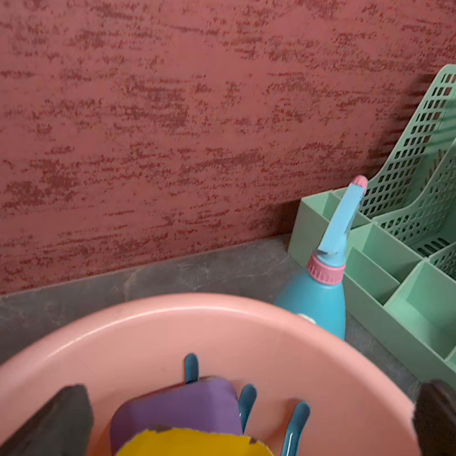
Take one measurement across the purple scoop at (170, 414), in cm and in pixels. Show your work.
Physical span ~ 6.9 cm
Opposite edges: (110, 424), (238, 404)
Apparent span = sqrt((238 - 110)**2 + (424 - 404)**2) = 130 px
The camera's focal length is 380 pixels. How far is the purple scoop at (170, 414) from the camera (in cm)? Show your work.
Distance from the camera = focal length * physical span / apparent span = 380 * 6.9 / 130 = 20.2 cm
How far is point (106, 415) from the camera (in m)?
0.20
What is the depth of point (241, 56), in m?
0.44
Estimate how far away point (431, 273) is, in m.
0.46
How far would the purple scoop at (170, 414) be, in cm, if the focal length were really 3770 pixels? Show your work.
Distance from the camera = focal length * physical span / apparent span = 3770 * 6.9 / 130 = 200.1 cm
